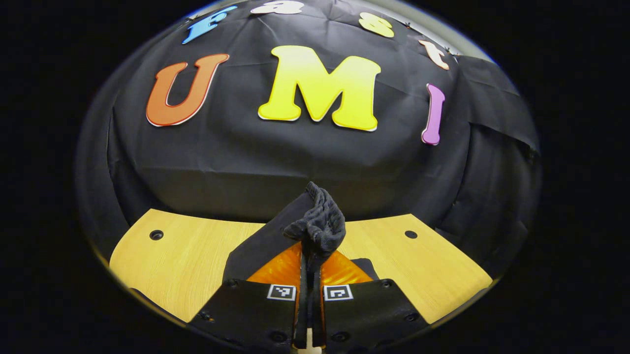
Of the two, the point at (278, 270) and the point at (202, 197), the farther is the point at (202, 197).
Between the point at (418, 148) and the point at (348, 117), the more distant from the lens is the point at (418, 148).
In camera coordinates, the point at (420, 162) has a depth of 0.549 metres.
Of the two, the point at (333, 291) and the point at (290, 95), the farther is the point at (290, 95).
